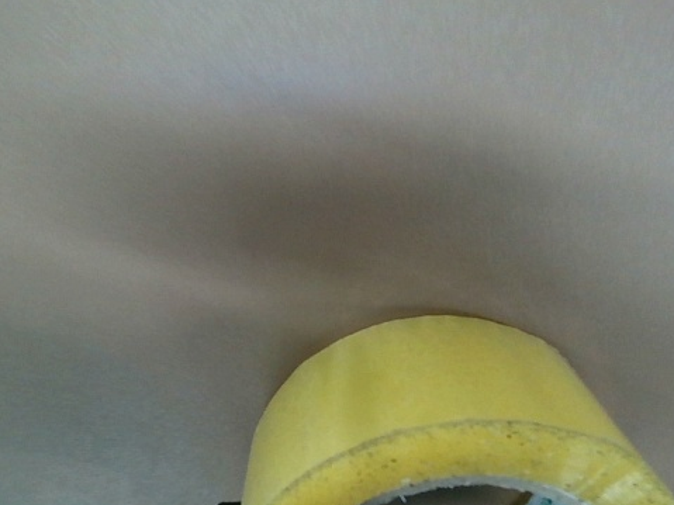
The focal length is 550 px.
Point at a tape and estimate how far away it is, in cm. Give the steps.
Position in the image: (424, 421)
Edge pixels: (245, 488), (666, 488)
Apparent size = 666 − 245 = 421 px
True size ≈ 9.4 cm
Depth = focal length × true size ÷ apparent size = 550 × 9.4 ÷ 421 = 12.3 cm
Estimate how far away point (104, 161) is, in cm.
13.3
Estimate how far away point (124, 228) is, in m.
0.141
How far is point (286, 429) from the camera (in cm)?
13.8
